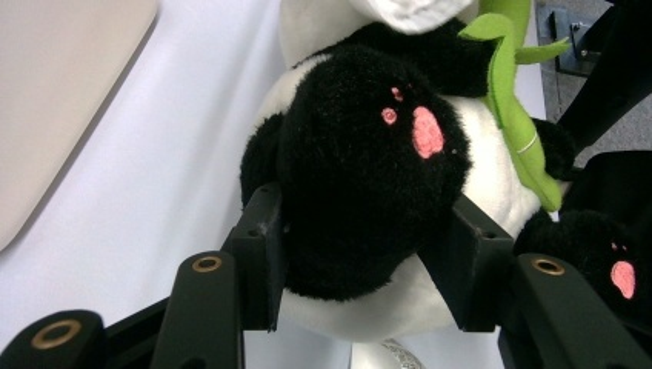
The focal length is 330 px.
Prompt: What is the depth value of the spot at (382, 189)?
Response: That's 0.078 metres.

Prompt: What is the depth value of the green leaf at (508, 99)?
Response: That's 0.128 metres.

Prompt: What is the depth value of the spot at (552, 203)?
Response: That's 0.151 metres.

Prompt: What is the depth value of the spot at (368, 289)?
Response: That's 0.102 metres.

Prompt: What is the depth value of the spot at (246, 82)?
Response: That's 0.259 metres.

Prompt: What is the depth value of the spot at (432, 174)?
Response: That's 0.082 metres.

